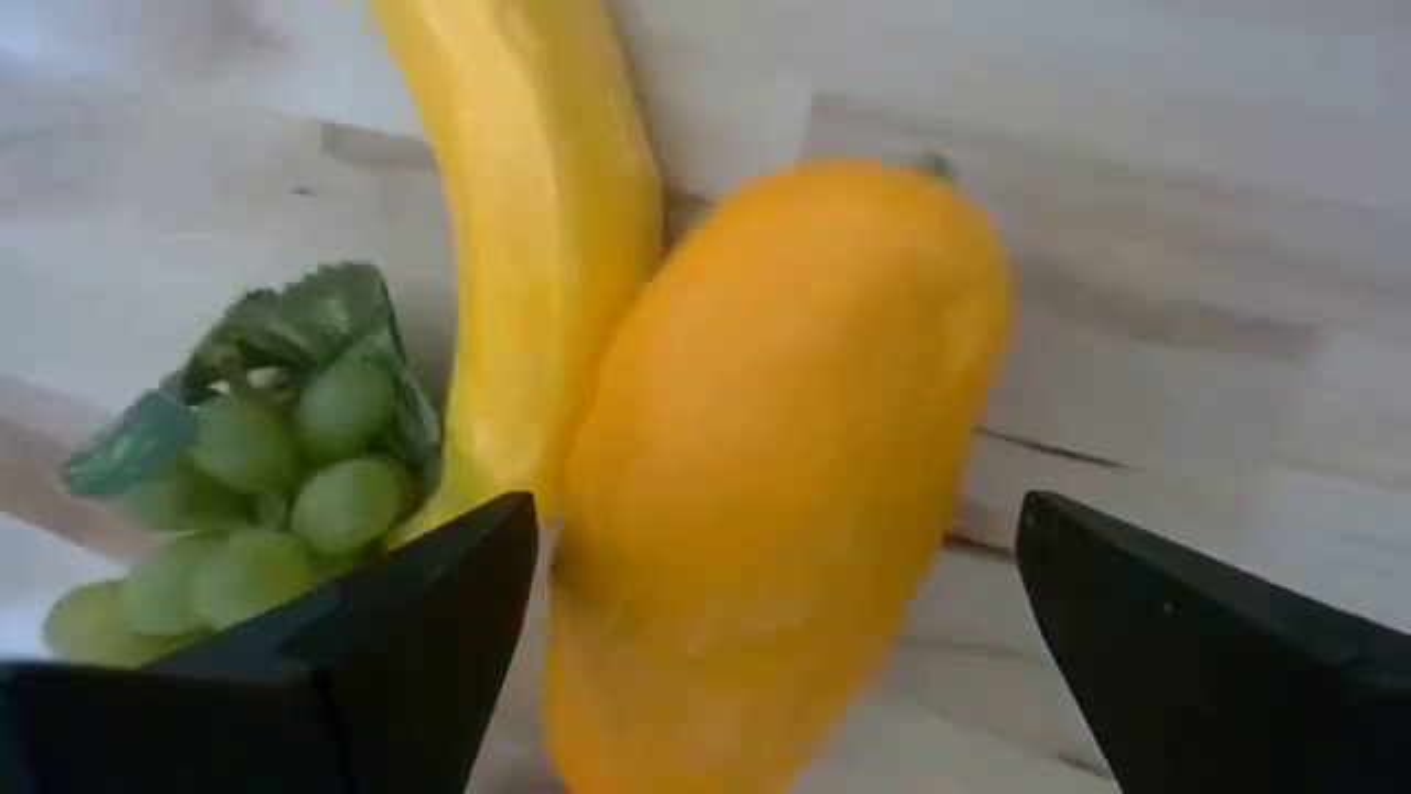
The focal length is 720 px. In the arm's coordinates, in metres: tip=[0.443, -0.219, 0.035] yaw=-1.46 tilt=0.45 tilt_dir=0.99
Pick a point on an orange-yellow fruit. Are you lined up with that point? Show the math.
Orange-yellow fruit: pixel (770, 442)
Spot straight below the gripper: (778, 522)
Offset right in the image: about 0.001 m
Offset up in the image: about 0.013 m
Image right, in the arm's axes = (cos(yaw), sin(yaw)) = (cos(-1.46), sin(-1.46)) = (0.111, -0.994)
Image up, in the arm's axes = (-sin(yaw), cos(yaw)) = (0.994, 0.111)
Move = offset right * image right + offset up * image up = 0.001 * (0.111, -0.994) + 0.013 * (0.994, 0.111) = (0.013, 0.000) m
New position = tip + move = (0.443, -0.219) + (0.013, 0.000) = (0.456, -0.219) m
Distance to move = sqrt(0.013^2 + 0.000^2) = 0.013 m
Lined up (within 0.02 m)? 0.013 < 0.02, so yes
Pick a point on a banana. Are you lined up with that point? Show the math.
Banana: pixel (530, 243)
Spot straight below the gripper: (778, 522)
Offset right in the image: about -0.047 m
Offset up in the image: about 0.045 m
Image right, in the arm's axes = (cos(yaw), sin(yaw)) = (cos(-1.46), sin(-1.46)) = (0.111, -0.994)
Image up, in the arm's axes = (-sin(yaw), cos(yaw)) = (0.994, 0.111)
Move = offset right * image right + offset up * image up = -0.047 * (0.111, -0.994) + 0.045 * (0.994, 0.111) = (0.040, 0.052) m
New position = tip + move = (0.443, -0.219) + (0.040, 0.052) = (0.483, -0.167) m
Distance to move = sqrt(0.040^2 + 0.052^2) = 0.066 m
Lined up (within 0.02 m)? 0.066 >= 0.02, so no
